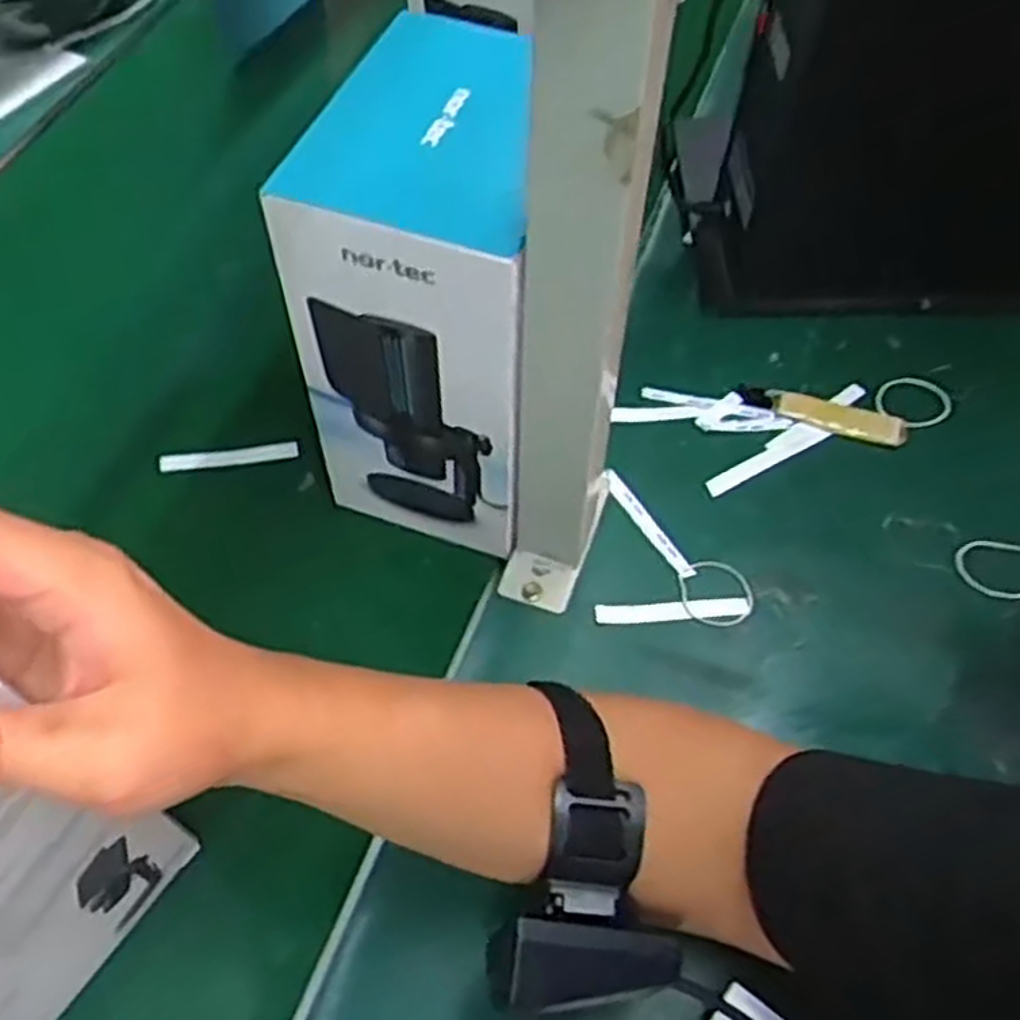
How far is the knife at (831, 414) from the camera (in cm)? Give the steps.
Opposite edges: (734, 392), (908, 435)
Real span parallel to the image plane ≈ 11.7 cm
Span in pixels = sqrt((908 - 734)^2 + (435 - 392)^2) = 179 px
Focal length ≈ 960 px
Depth = focal length * real span / span in pixels = 960 * 11.7 / 179 = 62.7 cm
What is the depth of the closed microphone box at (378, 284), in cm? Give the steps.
Opposite edges: (405, 10), (381, 520)
Real span parallel to the image plane ≈ 27.0 cm
Span in pixels = sqrt((405 - 381)^2 + (520 - 10)^2) = 511 px
Depth = focal length * real span / span in pixels = 960 * 27.0 / 511 = 50.7 cm
